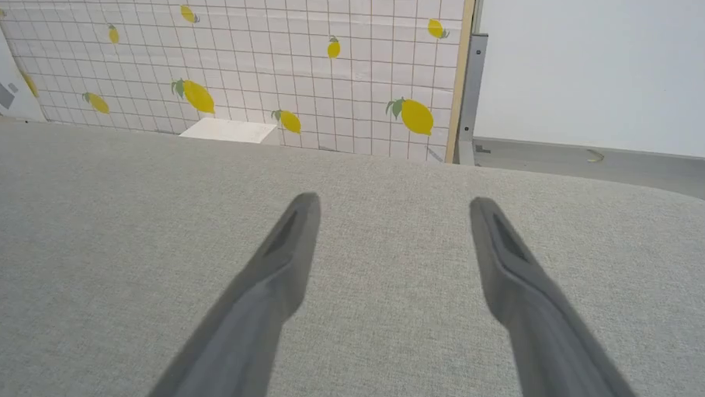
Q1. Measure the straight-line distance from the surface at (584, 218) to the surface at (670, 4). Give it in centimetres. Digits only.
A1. 84.6

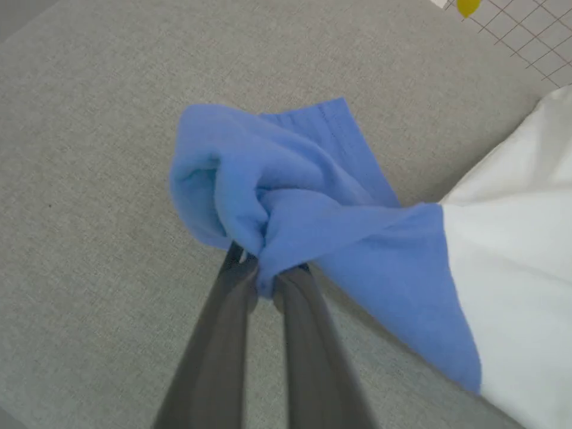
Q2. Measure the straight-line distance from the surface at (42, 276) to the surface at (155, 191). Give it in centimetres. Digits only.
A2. 9.3

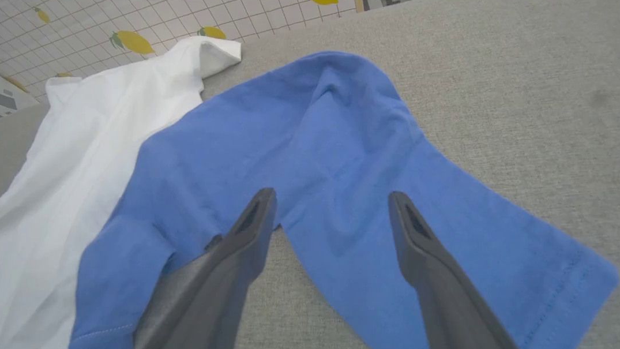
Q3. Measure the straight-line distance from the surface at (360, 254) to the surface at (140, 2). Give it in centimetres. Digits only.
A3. 96.8

